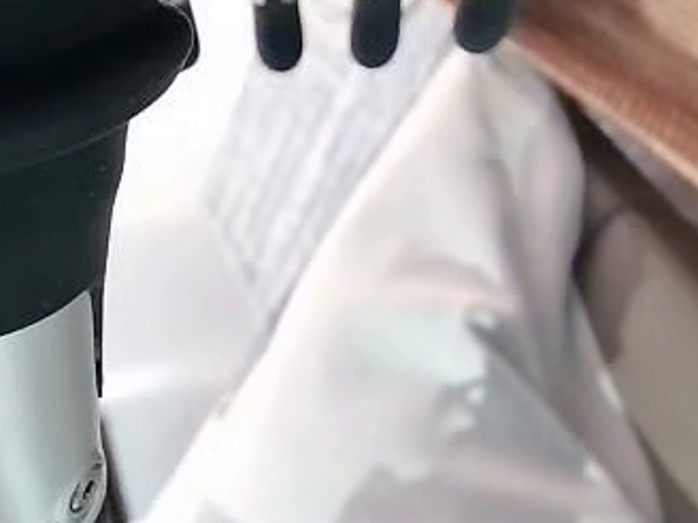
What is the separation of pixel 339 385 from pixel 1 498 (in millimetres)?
396

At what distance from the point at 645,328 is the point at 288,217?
2.736ft

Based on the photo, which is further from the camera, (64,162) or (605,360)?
(605,360)

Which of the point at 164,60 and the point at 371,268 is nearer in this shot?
the point at 164,60

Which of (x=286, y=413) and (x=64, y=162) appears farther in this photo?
(x=286, y=413)

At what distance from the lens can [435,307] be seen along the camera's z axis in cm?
45.3

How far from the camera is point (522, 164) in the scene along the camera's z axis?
1.651ft

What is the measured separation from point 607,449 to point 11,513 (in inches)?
16.99

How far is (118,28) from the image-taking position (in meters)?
0.059

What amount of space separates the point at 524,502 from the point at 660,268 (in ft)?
0.586

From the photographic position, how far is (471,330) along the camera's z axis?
1.454ft

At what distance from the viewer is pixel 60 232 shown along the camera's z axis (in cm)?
5.9

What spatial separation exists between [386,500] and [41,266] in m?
0.392

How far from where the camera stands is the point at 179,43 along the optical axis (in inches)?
2.58

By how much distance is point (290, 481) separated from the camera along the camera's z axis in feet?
1.500

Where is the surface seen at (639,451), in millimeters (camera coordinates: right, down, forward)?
(181, 118, 447)

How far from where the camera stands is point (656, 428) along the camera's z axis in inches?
17.51

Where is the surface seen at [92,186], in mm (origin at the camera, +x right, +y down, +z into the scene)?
(-24, -7, 61)

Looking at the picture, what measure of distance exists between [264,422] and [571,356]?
0.217 meters

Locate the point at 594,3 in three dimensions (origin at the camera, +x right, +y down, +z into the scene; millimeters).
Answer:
(204, -215, 569)

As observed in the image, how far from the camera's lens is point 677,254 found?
0.471m
